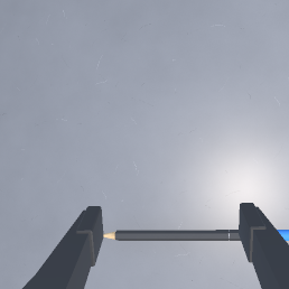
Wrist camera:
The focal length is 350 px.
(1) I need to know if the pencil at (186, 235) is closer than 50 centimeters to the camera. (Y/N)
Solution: Y
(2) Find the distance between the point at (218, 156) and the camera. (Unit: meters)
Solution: Estimated at 0.270 meters.
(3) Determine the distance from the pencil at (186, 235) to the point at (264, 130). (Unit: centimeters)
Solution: 9.9 centimeters or so.
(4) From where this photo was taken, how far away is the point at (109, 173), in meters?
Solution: Somewhere near 0.298 meters.
